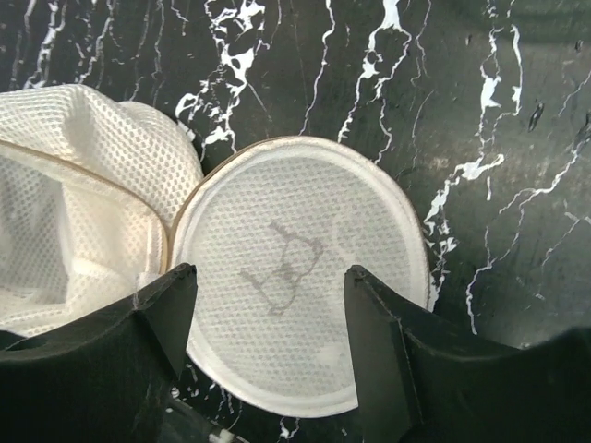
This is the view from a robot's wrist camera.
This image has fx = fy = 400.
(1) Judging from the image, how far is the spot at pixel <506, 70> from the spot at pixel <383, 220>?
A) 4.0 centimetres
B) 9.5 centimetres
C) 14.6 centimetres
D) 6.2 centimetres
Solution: B
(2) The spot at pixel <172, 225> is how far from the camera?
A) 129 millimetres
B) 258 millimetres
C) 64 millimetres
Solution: B
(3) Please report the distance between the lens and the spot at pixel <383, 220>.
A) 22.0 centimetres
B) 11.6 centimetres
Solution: A
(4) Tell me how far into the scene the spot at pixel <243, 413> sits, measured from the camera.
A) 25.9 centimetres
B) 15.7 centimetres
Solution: A
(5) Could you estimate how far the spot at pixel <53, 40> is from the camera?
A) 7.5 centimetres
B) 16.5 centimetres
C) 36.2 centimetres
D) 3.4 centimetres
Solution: C
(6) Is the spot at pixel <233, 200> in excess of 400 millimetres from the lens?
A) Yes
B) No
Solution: B
